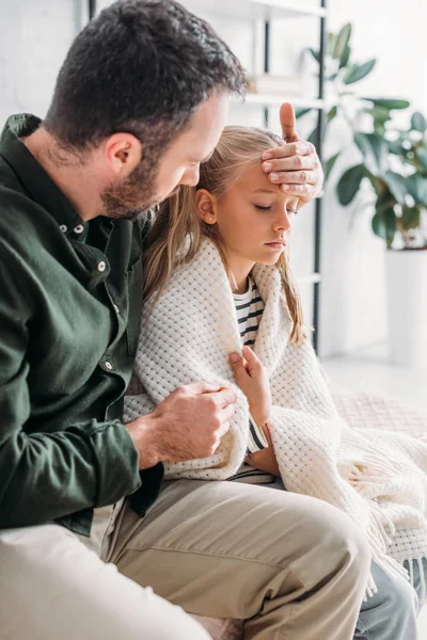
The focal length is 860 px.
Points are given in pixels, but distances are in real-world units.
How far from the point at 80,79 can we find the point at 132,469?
56 cm

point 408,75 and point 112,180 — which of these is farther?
point 408,75

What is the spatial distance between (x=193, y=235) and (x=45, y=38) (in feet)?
5.18

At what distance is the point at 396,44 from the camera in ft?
15.8

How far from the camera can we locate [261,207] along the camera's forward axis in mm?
1650

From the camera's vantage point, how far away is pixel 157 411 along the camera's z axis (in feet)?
4.40

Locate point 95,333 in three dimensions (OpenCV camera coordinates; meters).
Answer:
(-0.18, 0.02, 1.31)

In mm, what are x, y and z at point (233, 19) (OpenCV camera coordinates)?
(84, -1282, 3686)

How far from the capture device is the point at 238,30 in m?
3.72

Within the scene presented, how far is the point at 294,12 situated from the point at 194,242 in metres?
2.28

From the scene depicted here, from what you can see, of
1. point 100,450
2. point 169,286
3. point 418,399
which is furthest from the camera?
point 418,399

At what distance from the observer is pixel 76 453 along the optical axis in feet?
3.92

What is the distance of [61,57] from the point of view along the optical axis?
298 centimetres

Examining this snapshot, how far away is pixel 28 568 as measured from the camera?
1127 millimetres

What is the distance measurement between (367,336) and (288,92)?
1.69 m

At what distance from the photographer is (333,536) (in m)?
1.31

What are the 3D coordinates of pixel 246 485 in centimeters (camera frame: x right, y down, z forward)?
(5, 28, 145)

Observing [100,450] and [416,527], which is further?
[416,527]

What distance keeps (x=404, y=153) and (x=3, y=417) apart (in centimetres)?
338

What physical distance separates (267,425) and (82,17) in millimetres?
2008

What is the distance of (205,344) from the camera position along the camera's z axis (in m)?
1.57

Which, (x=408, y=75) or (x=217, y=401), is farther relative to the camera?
(x=408, y=75)

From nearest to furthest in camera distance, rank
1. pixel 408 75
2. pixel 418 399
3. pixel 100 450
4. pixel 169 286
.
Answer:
pixel 100 450 → pixel 169 286 → pixel 418 399 → pixel 408 75
